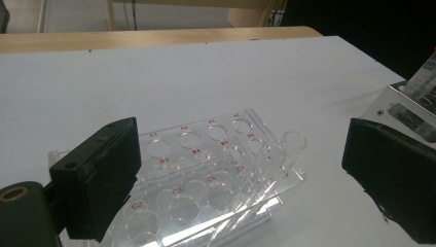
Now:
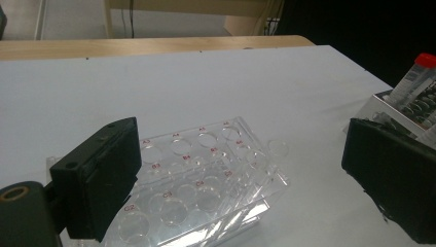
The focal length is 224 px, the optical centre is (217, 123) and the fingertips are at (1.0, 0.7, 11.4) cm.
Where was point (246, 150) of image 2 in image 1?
[259, 144]
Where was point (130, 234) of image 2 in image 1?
[137, 232]
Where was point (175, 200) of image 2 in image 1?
[185, 196]
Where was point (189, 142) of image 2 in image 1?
[198, 135]
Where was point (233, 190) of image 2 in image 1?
[246, 186]
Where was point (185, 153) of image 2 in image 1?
[194, 147]
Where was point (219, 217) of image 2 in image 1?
[231, 215]
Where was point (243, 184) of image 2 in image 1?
[256, 179]
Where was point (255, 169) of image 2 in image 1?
[271, 162]
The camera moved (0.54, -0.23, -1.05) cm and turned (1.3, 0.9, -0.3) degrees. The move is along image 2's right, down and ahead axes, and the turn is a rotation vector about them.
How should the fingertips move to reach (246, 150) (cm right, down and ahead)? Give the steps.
Match in image 1: (259, 144)
Lens distortion: small
Without the rotation = (259, 144) rotated by (-1.3, -0.9, 0.3) degrees = (255, 149)
Shift in x = 255 − 246 = 9 px, too small to triangulate
Depth by eye ≈ 19.0 cm
Right of the camera = (x − centre x) × depth ÷ focal length = (246 − 217) × 19.0 ÷ 224 = 2.5 cm
Down from the camera = (y − centre y) × depth ÷ focal length = (150 − 123) × 19.0 ÷ 224 = 2.3 cm
From the fingertips = (right, down, depth) − fingertips = (2.5, 2.3, 19.0) − (1.0, 0.7, 11.4) = (1.5, 1.6, 7.6) cm
Between the fingers? no
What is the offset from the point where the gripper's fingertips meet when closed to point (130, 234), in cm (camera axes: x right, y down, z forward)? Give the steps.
Match in image 1: (137, 232)
Lens distortion: small
Without the rotation = (137, 232) rotated by (-1.3, -0.9, 0.3) degrees = (131, 239)
Shift in y = 239 − 234 = 5 px, too small to triangulate
Depth by eye ≈ 12.8 cm
Right of the camera = (x − centre x) × depth ÷ focal length = (130 − 217) × 12.8 ÷ 224 = -5.0 cm
Down from the camera = (y − centre y) × depth ÷ focal length = (234 − 123) × 12.8 ÷ 224 = 6.3 cm
From the fingertips = (right, down, depth) − fingertips = (-5.0, 6.3, 12.8) − (1.0, 0.7, 11.4) = (-6.0, 5.6, 1.4) cm
Between the fingers? no
